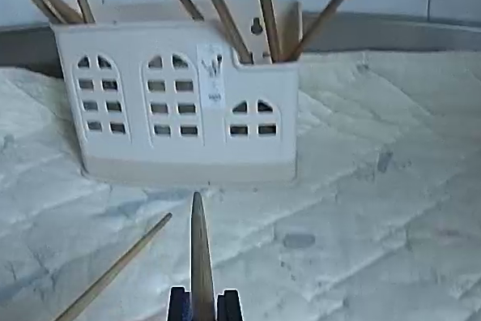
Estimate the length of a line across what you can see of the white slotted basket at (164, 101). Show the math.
True span ~ 18.7 cm
Edge pixels: (68, 98), (297, 91)
Span in pixels = sqrt((297 - 68)**2 + (98 - 91)**2) = 229 px
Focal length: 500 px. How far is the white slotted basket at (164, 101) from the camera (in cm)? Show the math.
Distance from the camera = focal length * true span / span in pixels = 500 * 18.7 / 229 = 40.8 cm
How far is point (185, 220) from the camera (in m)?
0.380
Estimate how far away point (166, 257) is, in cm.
34.8
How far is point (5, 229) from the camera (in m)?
0.388
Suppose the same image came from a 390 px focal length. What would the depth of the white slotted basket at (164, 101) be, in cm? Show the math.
Distance from the camera = focal length * true span / span in pixels = 390 * 18.7 / 229 = 31.8 cm
